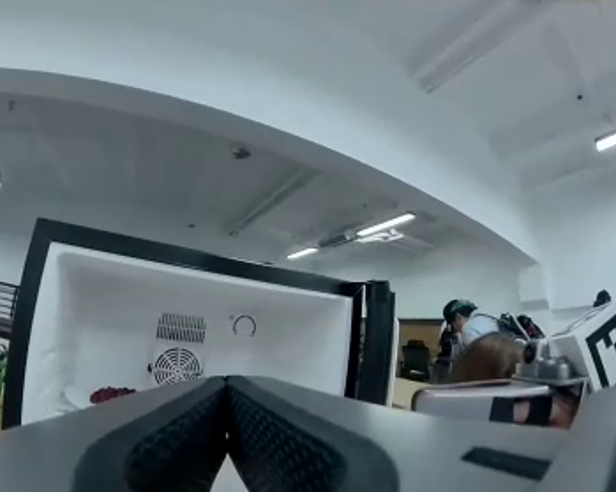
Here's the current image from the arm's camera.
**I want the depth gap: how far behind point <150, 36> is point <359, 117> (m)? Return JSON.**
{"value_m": 0.70}

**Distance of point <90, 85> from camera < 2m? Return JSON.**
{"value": true}

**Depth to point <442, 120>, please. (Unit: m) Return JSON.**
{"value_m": 2.48}

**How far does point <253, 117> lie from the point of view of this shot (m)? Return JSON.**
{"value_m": 1.28}

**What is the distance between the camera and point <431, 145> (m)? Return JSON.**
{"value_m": 2.24}

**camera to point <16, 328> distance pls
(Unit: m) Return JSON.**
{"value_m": 0.14}

